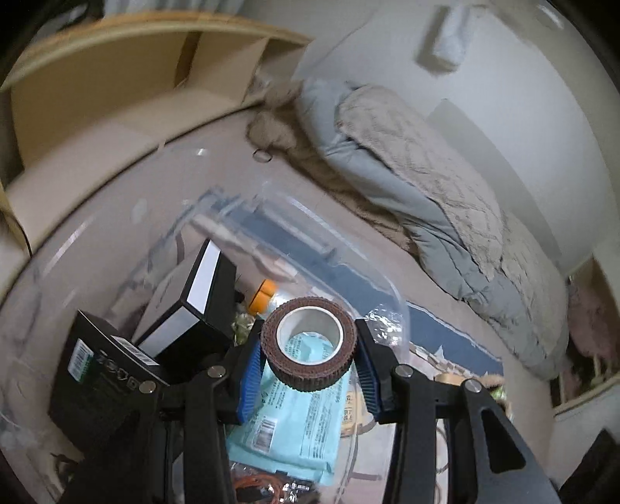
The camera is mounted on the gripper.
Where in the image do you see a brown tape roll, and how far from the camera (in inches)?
(309, 355), 7.7 in

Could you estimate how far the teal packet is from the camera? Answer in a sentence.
It's 6.3 in away.

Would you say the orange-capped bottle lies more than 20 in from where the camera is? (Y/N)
N

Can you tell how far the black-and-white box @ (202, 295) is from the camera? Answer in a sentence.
It's roughly 6.7 in from the lens.

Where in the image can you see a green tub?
I can't answer that: there isn't a green tub in the photo.

